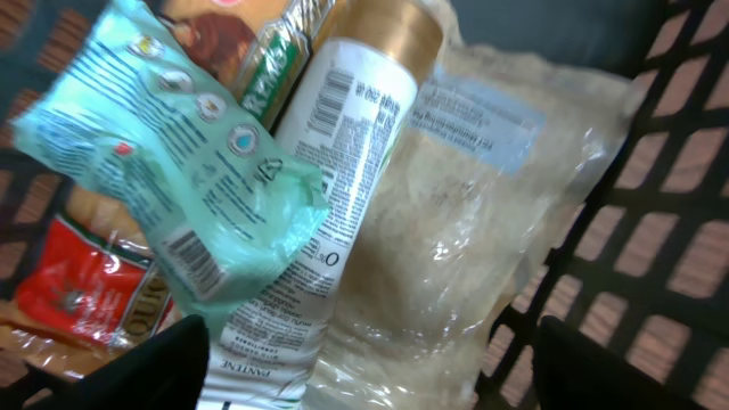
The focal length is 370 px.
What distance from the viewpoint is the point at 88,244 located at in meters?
0.17

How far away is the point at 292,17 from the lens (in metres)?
0.17

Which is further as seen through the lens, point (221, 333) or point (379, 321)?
point (379, 321)

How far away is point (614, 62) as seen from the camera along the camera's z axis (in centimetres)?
20.3

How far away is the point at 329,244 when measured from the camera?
15.5 centimetres

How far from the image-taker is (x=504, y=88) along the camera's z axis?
0.18 meters

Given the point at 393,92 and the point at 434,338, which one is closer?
the point at 393,92

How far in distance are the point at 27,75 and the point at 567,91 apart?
0.769 feet

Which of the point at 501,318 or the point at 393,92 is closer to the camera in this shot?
the point at 393,92

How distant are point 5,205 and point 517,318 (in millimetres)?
239

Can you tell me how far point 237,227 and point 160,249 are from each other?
3.3 cm

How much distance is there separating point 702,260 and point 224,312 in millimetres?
173

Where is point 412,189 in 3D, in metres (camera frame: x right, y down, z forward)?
(0.023, -0.008, 0.179)

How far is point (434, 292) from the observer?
0.595 feet

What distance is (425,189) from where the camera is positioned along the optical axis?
17.9cm

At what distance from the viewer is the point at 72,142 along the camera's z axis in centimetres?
14.6

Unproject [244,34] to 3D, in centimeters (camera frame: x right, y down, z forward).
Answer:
(-5.6, -7.8, 16.8)

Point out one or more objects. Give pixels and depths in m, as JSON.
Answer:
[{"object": "gold cap", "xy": [394, 32], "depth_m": 0.154}, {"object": "red packet", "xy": [81, 285], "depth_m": 0.170}, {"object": "teal packet", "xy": [182, 171], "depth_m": 0.142}]
